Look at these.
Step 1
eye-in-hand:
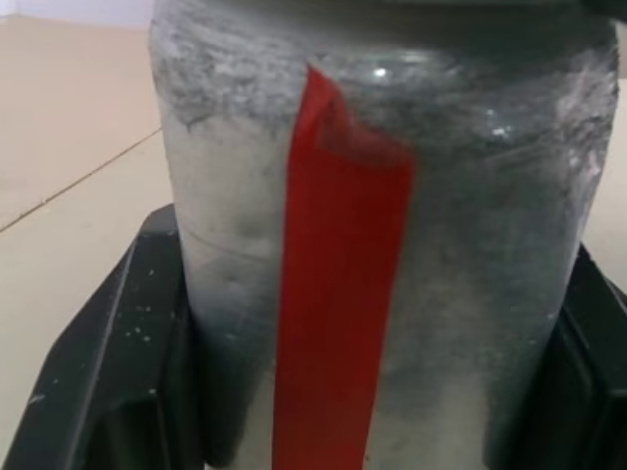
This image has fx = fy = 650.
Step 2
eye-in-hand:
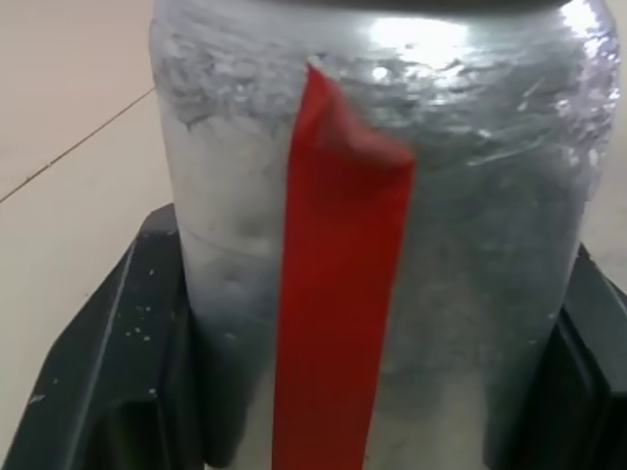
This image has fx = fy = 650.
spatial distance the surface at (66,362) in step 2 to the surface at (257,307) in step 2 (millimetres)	19
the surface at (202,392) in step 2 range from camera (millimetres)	72
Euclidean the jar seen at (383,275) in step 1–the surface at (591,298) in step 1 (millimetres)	28
